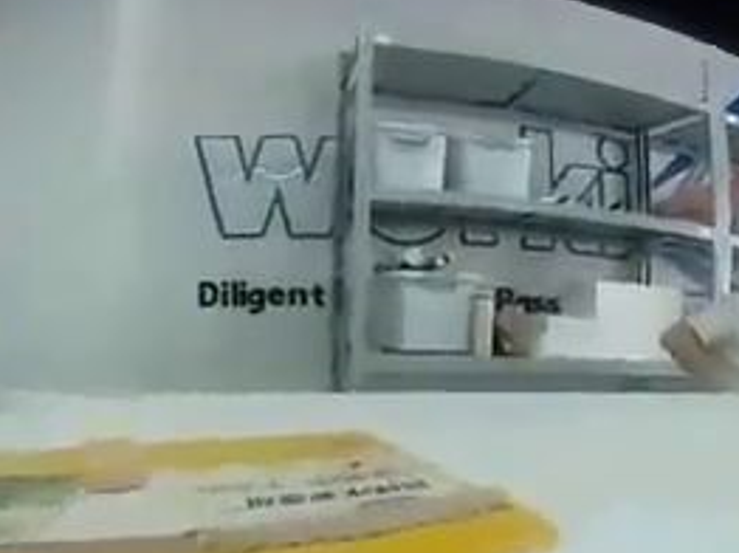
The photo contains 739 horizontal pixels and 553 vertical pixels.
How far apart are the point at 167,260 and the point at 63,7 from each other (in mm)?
1383

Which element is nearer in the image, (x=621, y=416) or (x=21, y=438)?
(x=21, y=438)

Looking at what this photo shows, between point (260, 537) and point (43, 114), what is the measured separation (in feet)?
8.941

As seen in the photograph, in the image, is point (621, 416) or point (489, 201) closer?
point (621, 416)

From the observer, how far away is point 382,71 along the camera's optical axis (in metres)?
2.321

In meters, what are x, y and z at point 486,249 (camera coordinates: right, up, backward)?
(0.544, 0.135, -2.765)

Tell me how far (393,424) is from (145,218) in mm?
2171

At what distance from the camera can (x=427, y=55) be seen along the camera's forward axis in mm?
2129

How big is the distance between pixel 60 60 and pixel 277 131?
1092 mm

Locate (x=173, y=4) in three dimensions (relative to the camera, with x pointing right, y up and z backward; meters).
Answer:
(-0.927, 1.361, -2.560)

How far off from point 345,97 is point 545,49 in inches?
45.44

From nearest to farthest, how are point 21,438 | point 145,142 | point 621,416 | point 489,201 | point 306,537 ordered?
1. point 306,537
2. point 21,438
3. point 621,416
4. point 489,201
5. point 145,142

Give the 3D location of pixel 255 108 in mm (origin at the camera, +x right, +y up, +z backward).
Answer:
(-515, 784, -2624)

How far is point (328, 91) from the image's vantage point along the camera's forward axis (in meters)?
2.697

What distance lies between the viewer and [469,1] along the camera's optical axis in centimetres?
290.3

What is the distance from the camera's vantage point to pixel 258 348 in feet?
8.465

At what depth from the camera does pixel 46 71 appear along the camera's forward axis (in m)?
2.329

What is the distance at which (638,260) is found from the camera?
2918 mm

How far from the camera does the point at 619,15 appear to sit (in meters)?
3.100

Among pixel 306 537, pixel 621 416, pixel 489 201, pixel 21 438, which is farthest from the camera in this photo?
pixel 489 201

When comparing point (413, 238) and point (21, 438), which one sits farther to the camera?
point (413, 238)

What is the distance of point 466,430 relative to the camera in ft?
1.983

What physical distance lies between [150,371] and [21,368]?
61.5cm
